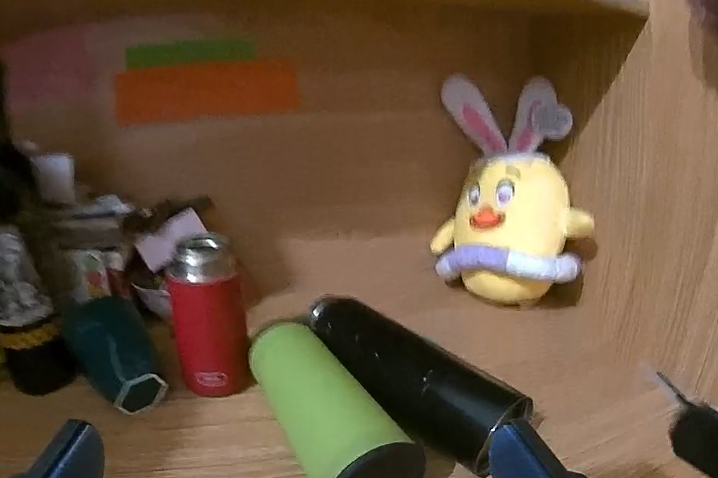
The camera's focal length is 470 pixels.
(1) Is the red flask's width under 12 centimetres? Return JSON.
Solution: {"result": true}
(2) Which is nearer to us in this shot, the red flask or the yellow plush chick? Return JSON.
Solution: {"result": "red flask"}
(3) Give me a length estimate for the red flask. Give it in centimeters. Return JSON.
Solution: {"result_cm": 13.4}
